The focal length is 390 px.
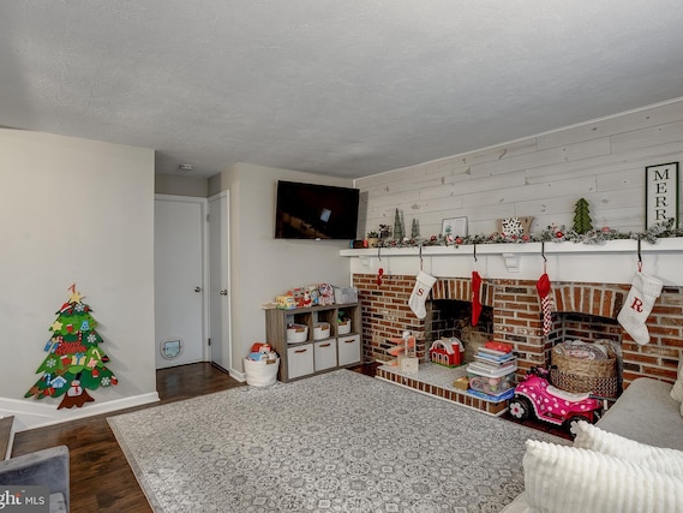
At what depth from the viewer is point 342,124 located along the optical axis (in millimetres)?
2932

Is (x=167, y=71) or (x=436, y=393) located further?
(x=436, y=393)

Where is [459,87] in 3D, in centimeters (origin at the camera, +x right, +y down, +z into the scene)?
(71, -101, 231)

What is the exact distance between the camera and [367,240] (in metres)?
4.70

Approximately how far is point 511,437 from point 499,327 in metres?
1.00

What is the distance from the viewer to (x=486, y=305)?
141 inches

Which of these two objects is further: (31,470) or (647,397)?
(647,397)

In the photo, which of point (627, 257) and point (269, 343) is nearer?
point (627, 257)

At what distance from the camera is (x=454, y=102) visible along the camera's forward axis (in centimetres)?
254

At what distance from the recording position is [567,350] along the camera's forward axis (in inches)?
115

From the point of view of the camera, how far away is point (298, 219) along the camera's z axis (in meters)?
4.29

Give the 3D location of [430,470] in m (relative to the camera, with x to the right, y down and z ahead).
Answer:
(0.52, 1.25, 2.26)

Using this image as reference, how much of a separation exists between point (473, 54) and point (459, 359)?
297 cm

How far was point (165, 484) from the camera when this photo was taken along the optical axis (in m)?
2.22

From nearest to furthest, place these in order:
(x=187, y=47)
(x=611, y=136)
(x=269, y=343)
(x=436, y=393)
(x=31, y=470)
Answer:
(x=31, y=470)
(x=187, y=47)
(x=611, y=136)
(x=436, y=393)
(x=269, y=343)

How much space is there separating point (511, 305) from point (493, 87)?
6.00ft

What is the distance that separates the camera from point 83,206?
3270 millimetres

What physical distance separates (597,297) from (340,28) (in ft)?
8.34

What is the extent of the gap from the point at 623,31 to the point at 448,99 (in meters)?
0.95

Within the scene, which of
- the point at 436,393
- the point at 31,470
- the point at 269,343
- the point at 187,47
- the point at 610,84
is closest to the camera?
the point at 31,470

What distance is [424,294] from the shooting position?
3.95 meters

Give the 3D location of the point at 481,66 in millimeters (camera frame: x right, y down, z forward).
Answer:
(754, -1018, 2065)

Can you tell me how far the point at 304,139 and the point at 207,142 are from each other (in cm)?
83
